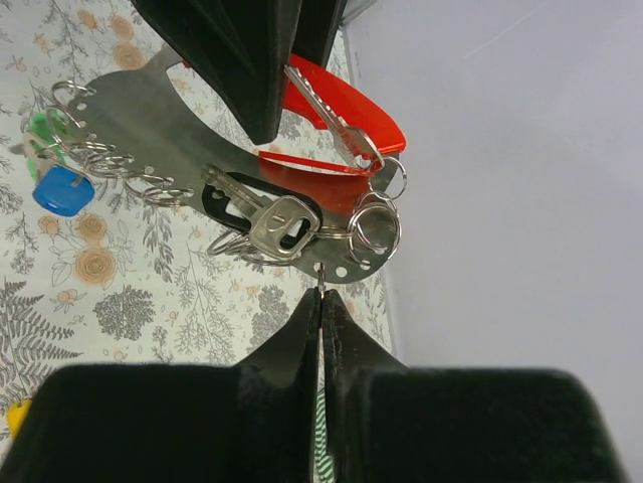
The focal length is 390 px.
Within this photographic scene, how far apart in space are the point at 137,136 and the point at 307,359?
0.130m

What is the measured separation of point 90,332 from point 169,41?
344 millimetres

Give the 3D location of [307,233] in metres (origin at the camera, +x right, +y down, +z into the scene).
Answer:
(-0.006, -0.004, 0.144)

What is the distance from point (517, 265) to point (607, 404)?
0.766ft

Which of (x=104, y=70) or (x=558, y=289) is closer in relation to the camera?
(x=104, y=70)

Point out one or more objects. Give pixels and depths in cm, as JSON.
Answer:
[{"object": "silver metal plate", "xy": [151, 112], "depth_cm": 16.4}]

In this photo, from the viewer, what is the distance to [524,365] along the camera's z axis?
642 millimetres

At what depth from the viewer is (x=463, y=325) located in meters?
0.712

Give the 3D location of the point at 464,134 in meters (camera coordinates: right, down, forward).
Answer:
(0.253, -0.202, 0.709)

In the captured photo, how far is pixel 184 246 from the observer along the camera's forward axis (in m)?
0.488

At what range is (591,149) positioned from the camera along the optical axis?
57.8cm

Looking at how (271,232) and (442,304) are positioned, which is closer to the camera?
(271,232)

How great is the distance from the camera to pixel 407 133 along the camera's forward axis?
78.8cm

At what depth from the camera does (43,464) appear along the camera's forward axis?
0.097 feet

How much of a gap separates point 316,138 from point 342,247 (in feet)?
2.008

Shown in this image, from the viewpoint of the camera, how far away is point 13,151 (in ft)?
1.231

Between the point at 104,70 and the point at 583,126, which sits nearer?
the point at 104,70

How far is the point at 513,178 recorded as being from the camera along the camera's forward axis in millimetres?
653
